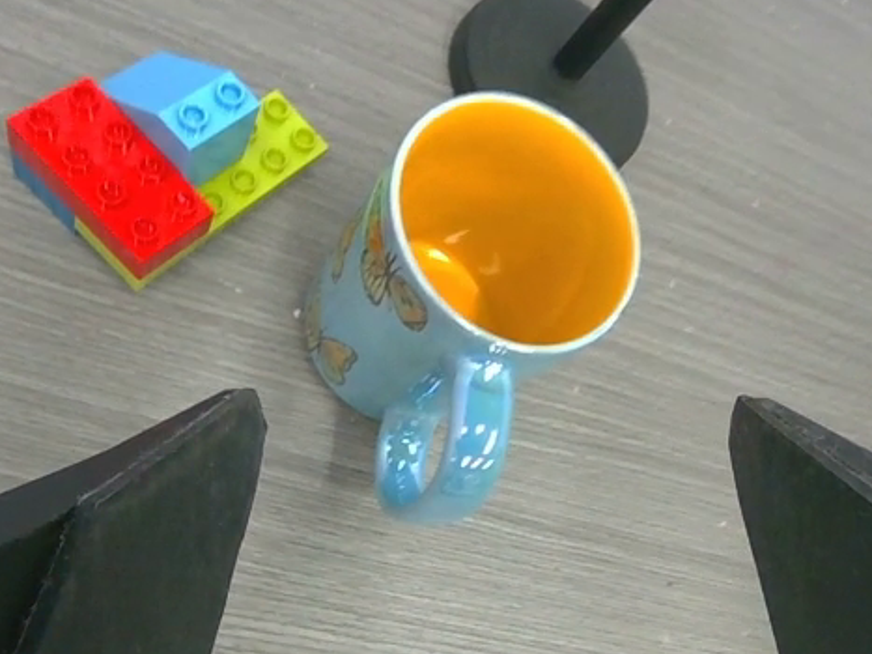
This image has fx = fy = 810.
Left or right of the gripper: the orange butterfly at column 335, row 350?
left
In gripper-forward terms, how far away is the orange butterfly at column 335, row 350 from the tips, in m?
0.094
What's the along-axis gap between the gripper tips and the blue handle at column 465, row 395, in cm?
4.9
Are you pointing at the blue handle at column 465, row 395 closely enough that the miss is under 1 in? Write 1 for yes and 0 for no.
0
